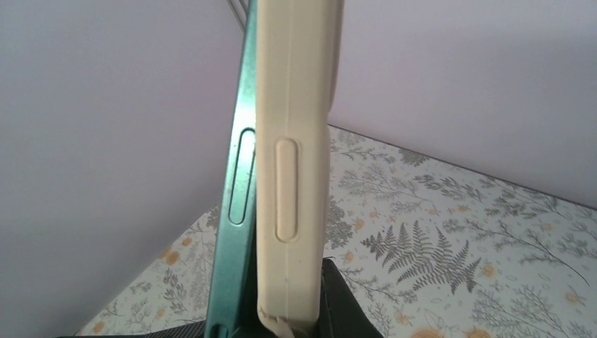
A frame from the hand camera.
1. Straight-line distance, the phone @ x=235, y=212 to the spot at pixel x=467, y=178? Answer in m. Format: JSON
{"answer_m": 0.486}
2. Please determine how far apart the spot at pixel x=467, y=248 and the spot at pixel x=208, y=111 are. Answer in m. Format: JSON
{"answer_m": 0.521}
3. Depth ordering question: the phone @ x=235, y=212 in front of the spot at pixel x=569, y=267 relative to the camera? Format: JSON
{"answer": true}
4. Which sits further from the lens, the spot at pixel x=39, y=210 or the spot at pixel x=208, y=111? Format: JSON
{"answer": "spot at pixel x=208, y=111"}
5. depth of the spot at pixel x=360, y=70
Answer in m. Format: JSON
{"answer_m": 0.492}
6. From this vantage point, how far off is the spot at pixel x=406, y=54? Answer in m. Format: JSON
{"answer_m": 0.404}
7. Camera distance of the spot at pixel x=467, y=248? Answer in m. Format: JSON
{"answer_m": 0.396}
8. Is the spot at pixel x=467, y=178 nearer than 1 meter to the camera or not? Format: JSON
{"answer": true}
